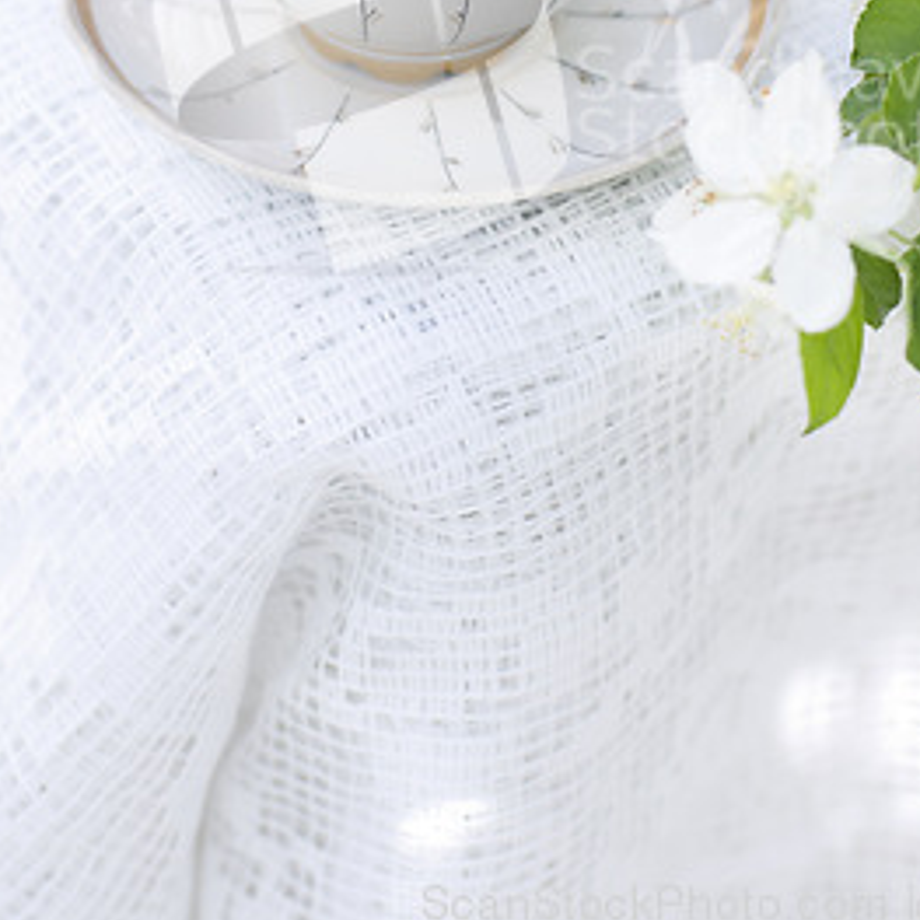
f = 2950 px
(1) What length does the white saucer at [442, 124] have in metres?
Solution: 0.136 m
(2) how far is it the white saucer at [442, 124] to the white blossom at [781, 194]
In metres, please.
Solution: 0.092 m
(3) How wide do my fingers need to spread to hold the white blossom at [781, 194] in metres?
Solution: 0.050 m
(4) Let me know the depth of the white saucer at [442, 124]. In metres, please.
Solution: 0.590 m
